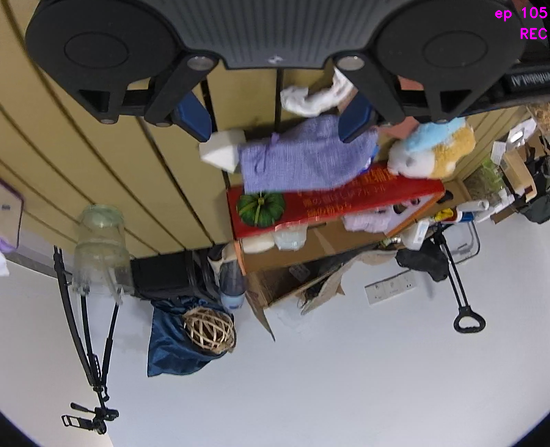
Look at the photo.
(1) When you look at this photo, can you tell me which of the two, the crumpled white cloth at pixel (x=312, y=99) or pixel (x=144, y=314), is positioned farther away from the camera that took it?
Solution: pixel (x=144, y=314)
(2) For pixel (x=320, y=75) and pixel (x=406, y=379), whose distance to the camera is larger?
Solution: pixel (x=406, y=379)
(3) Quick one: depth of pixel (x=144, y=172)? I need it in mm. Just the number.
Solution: 247
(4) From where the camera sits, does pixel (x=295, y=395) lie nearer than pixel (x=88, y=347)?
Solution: No
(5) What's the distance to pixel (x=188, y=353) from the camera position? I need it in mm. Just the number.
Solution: 734
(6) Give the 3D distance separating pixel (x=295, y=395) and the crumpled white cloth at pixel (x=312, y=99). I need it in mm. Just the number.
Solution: 1082
